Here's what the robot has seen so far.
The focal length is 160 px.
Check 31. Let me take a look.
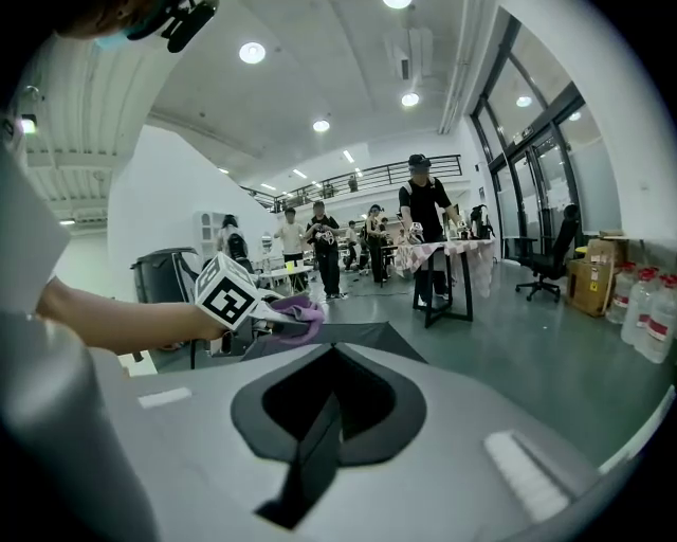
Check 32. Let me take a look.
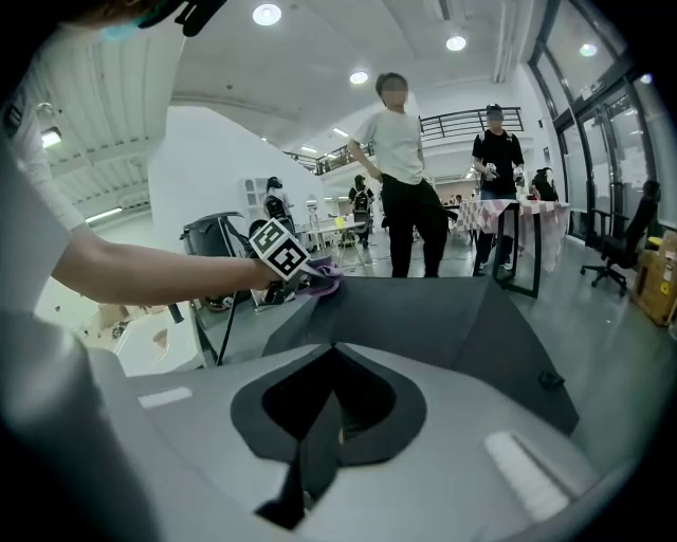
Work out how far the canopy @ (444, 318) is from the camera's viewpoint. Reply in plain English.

It's about 21 cm away.

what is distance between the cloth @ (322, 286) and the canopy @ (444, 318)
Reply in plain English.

That's roughly 25 cm.

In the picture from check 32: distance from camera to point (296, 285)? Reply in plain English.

It's roughly 31 cm from the lens.

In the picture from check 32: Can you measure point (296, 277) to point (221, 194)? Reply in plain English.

About 329 cm, straight-line.

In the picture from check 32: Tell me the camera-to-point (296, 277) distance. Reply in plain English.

Estimated at 30 cm.

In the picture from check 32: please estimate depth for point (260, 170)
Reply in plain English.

307 cm from the camera.

